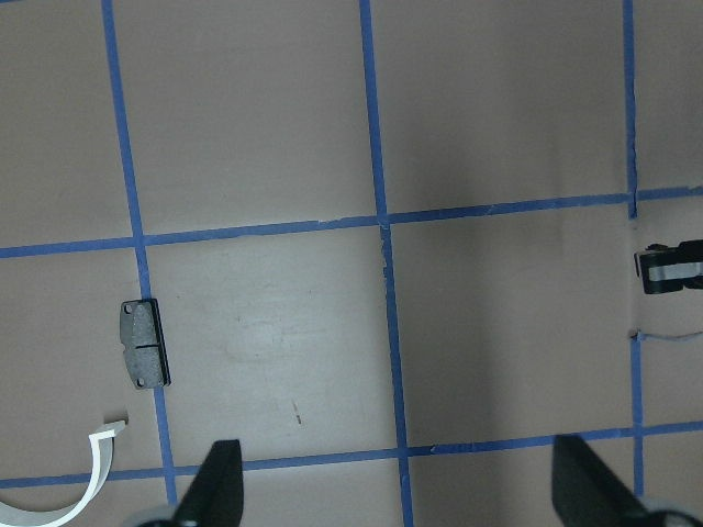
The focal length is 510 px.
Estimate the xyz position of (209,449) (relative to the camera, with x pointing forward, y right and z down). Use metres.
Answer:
(0.521, -0.151, 0.192)

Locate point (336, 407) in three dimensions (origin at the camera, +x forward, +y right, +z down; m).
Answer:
(0.516, -0.020, 0.148)

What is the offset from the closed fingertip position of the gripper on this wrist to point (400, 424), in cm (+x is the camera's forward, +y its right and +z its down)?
(35.8, 3.3, 10.7)

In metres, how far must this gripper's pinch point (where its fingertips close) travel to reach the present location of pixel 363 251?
0.34

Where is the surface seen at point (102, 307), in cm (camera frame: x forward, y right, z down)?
(50.4, -25.2, 4.5)

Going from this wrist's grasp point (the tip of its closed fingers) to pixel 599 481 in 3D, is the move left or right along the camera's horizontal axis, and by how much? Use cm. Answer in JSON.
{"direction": "right", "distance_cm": 4.5}

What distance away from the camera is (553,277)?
1.648 feet

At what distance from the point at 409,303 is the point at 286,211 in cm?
15.1

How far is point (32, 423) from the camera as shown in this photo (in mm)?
517

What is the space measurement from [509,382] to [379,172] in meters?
0.25

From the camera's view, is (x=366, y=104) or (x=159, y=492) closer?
(x=366, y=104)

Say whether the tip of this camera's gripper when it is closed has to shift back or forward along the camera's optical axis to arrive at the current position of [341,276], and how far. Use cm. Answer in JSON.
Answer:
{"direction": "forward", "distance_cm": 34.1}

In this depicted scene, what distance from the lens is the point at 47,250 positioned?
1.631 feet

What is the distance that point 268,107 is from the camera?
483 mm

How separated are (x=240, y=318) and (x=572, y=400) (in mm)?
347

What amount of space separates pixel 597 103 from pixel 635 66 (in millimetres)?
49

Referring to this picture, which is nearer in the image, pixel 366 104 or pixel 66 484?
pixel 366 104

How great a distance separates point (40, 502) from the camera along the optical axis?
0.53 metres

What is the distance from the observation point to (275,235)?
1.629 feet

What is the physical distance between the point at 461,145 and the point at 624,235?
7.22 inches

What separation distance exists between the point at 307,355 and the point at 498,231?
0.23 meters

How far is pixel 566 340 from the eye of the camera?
51.0 centimetres

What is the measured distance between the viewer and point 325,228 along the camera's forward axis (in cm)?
49.6

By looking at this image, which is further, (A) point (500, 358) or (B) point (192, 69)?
(A) point (500, 358)

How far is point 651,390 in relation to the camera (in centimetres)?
51.6
